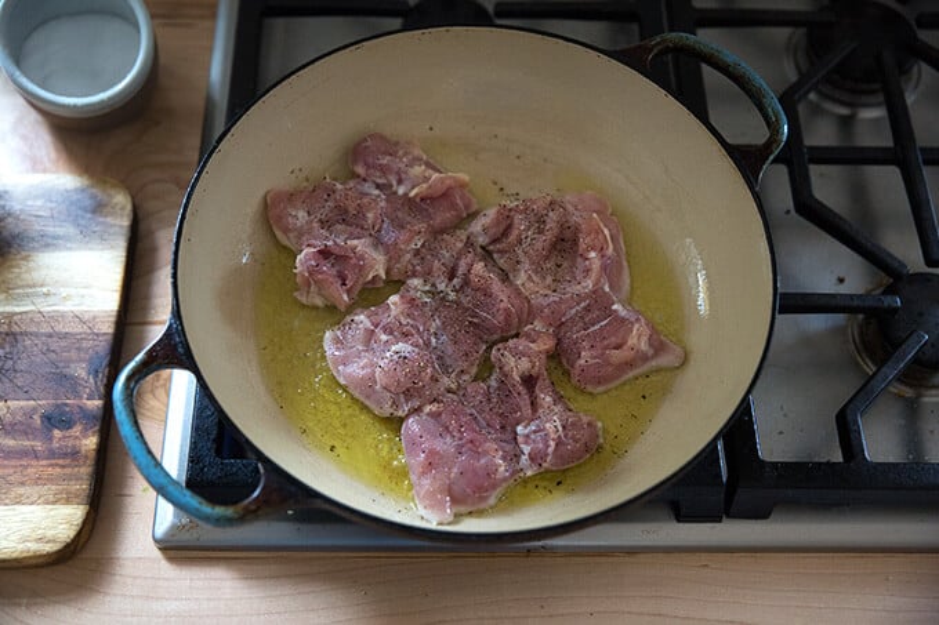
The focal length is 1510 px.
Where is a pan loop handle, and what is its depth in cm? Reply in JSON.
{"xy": [148, 460], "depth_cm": 69.9}
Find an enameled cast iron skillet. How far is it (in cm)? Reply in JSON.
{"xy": [483, 138], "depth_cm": 88.6}
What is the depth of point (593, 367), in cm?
81.1
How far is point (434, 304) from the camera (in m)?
0.831
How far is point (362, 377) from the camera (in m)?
0.801
